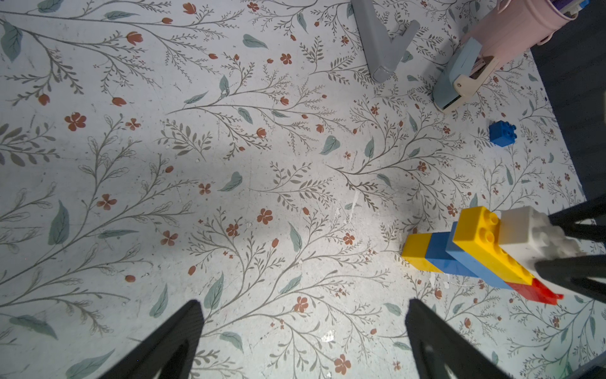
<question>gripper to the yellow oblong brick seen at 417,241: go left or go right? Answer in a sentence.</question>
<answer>Horizontally, the yellow oblong brick seen at 417,241 is offset from the gripper to the right.</answer>
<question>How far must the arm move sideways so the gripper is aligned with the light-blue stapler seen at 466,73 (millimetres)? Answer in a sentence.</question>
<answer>The arm's lateral step to align the jaws with the light-blue stapler seen at 466,73 is 263mm to the right.</answer>
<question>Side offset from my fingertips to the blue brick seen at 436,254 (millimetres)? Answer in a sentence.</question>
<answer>The arm's lateral step to align the jaws with the blue brick seen at 436,254 is 145mm to the right.</answer>
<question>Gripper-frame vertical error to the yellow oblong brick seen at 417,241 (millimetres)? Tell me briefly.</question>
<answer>Go 84mm down.</answer>
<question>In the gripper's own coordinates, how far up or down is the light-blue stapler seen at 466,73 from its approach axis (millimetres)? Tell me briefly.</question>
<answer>Go 90mm up.</answer>
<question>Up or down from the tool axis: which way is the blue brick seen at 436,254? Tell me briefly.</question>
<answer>Move the gripper down.</answer>
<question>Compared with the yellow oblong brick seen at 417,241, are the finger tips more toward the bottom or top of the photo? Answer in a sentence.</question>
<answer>The finger tips are nearer the bottom of the photo than the yellow oblong brick seen at 417,241.</answer>
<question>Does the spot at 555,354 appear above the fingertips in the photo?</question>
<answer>No.</answer>
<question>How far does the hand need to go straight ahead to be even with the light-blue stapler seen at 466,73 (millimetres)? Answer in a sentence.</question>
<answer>Depth-wise, along the approach, the light-blue stapler seen at 466,73 lies in front of the fingers by 322mm.</answer>
